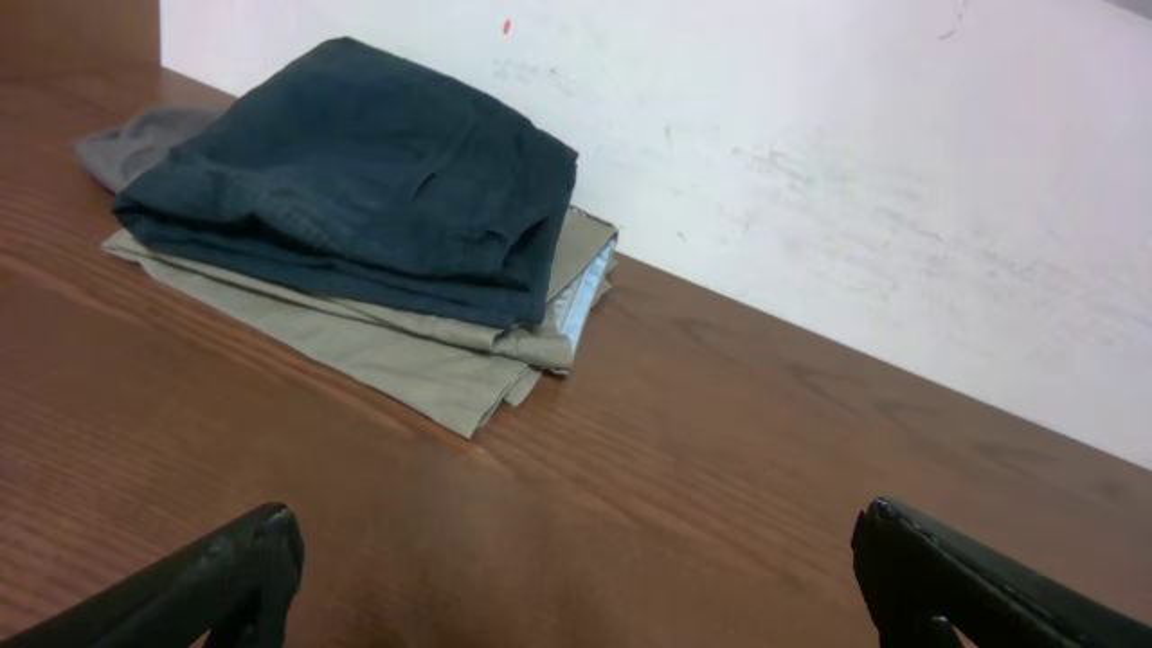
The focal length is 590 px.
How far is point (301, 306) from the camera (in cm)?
37.2
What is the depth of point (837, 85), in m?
0.506
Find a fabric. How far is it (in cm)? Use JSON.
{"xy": [369, 188], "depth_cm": 41.8}
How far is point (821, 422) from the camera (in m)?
0.480
